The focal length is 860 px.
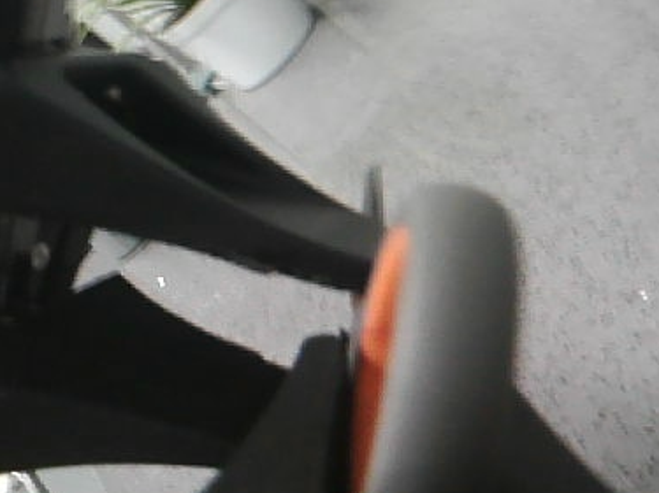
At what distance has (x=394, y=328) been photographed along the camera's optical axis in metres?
0.07

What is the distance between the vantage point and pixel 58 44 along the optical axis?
0.515ft

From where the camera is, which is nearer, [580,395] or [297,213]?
[297,213]

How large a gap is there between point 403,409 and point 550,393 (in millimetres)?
343

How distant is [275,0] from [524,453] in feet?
3.10

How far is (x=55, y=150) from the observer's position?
0.15 metres

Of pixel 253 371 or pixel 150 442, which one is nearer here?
pixel 150 442

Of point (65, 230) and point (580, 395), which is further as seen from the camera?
point (580, 395)

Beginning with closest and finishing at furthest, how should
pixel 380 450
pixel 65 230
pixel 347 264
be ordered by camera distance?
pixel 380 450, pixel 347 264, pixel 65 230

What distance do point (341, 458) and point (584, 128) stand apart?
0.44 metres

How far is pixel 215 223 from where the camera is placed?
0.15 m

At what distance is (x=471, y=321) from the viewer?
6.9 cm

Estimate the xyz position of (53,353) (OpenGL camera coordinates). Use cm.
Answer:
(-5.0, -1.9, -16.6)

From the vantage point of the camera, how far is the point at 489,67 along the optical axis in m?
0.64

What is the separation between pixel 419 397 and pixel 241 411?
0.344 feet

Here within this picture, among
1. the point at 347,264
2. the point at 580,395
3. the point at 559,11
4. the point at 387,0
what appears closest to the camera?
the point at 347,264

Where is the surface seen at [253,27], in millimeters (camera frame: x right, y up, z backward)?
(-86, 249, -966)

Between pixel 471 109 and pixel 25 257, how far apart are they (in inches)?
19.07

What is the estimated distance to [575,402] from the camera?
0.38 m

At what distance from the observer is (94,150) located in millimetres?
146

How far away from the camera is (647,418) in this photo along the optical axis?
347 mm

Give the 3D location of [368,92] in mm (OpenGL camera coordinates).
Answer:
(36, 144, -790)
